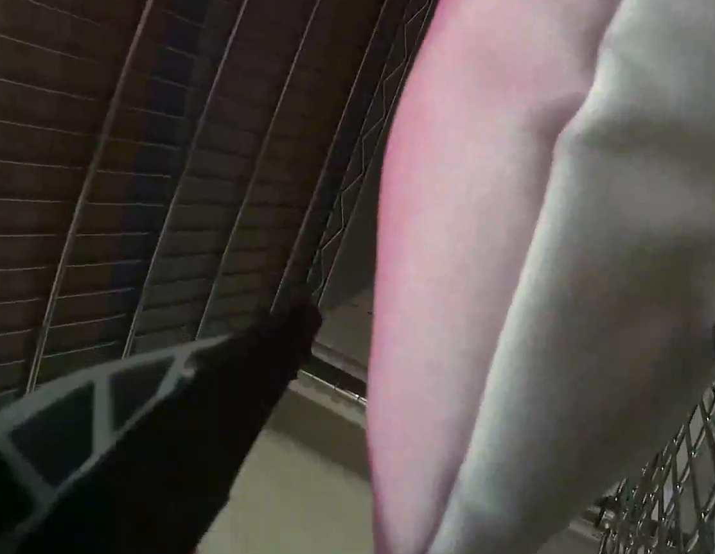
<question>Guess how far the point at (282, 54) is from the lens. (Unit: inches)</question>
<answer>About 18.5 in.</answer>
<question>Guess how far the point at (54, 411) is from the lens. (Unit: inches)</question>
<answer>About 3.3 in.</answer>
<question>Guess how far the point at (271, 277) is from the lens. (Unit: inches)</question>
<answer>About 23.3 in.</answer>
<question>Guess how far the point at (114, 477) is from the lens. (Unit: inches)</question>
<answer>About 3.1 in.</answer>
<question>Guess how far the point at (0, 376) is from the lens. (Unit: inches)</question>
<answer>About 15.2 in.</answer>
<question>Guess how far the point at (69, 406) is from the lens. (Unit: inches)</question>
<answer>About 3.3 in.</answer>
